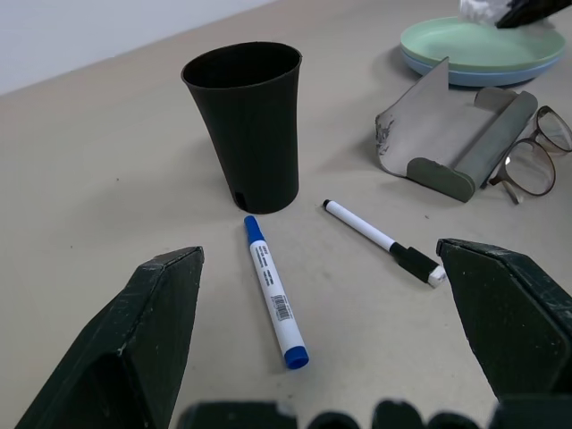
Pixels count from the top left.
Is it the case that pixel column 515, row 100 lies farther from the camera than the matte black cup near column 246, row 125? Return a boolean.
true
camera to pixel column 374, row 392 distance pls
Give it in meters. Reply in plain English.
The distance between the lens and pixel column 374, row 392 is 0.167 meters.
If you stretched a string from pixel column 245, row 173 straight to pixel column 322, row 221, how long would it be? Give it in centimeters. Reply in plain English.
Measured point to point, pixel column 245, row 173 and pixel column 322, row 221 are 6.4 centimeters apart.
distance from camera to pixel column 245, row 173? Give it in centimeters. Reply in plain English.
In this image, the depth of pixel column 245, row 173 is roughly 24.1 centimeters.
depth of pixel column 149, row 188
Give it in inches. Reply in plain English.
In camera coordinates, pixel column 149, row 188 has a depth of 11.7 inches.
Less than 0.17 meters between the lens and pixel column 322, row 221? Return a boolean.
false
